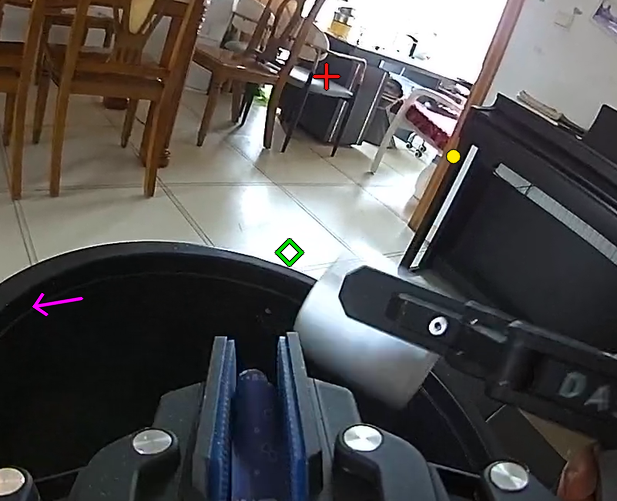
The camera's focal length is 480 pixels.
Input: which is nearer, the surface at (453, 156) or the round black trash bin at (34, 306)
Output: the round black trash bin at (34, 306)
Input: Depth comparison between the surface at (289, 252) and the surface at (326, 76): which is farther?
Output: the surface at (326, 76)
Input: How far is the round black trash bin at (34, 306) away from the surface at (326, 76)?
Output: around 3.31 meters
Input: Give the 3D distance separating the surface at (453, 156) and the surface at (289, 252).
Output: around 0.84 meters
